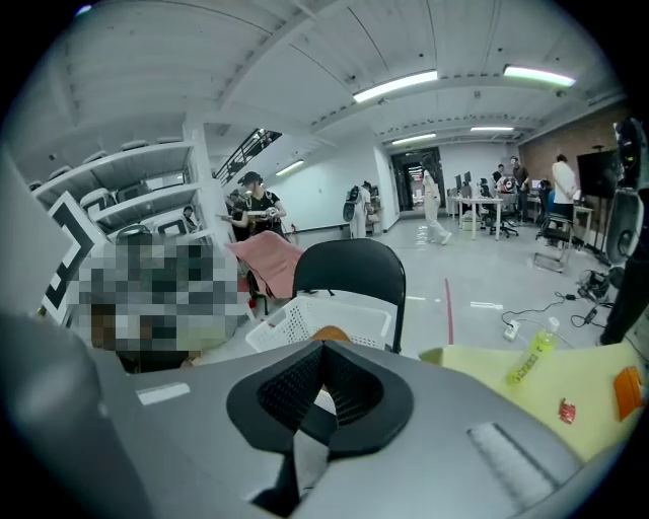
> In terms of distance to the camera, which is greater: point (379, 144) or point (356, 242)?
point (379, 144)
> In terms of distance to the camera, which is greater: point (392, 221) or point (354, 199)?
point (392, 221)
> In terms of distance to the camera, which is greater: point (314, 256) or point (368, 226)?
point (368, 226)
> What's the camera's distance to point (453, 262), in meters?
1.68 metres
